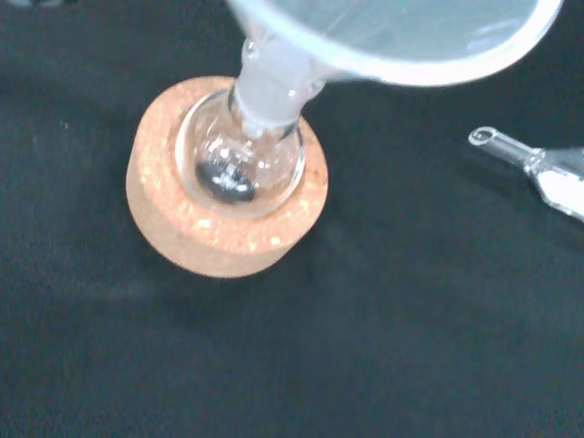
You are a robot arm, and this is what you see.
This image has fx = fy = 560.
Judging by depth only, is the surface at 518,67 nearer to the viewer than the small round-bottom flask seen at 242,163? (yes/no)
No.
